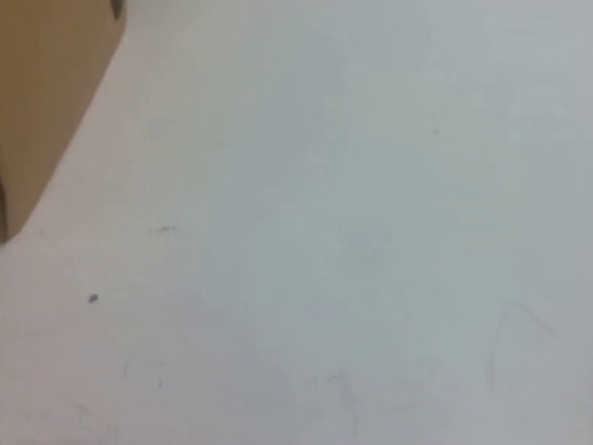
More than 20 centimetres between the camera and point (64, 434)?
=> yes
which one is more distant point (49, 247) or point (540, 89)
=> That would be point (540, 89).
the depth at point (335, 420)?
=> Approximately 29.0 centimetres.
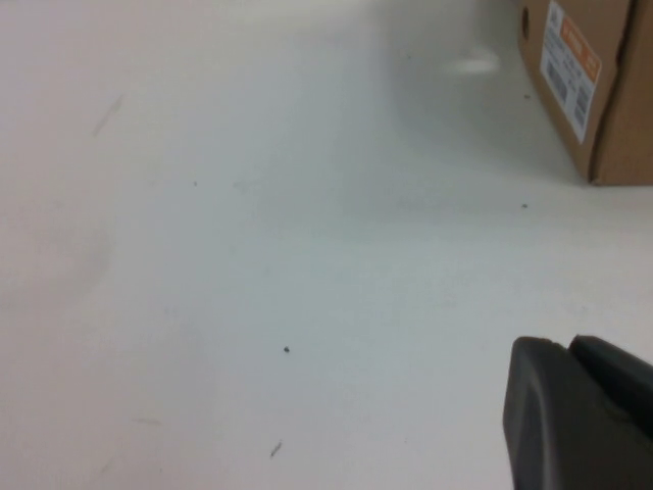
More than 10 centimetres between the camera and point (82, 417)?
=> yes
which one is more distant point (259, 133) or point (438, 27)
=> That would be point (438, 27).
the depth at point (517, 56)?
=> Approximately 51.0 centimetres.
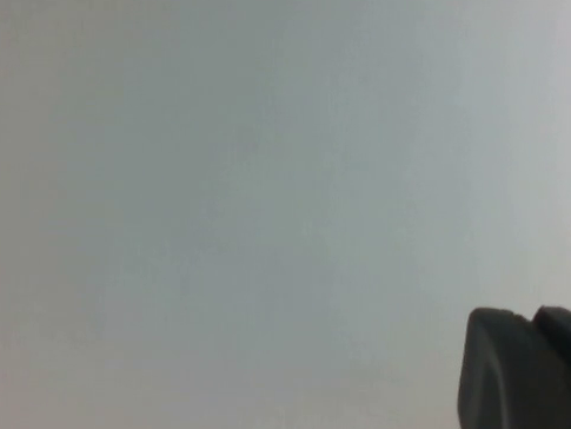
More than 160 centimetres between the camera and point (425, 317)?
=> no
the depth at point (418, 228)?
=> Approximately 78.3 centimetres.
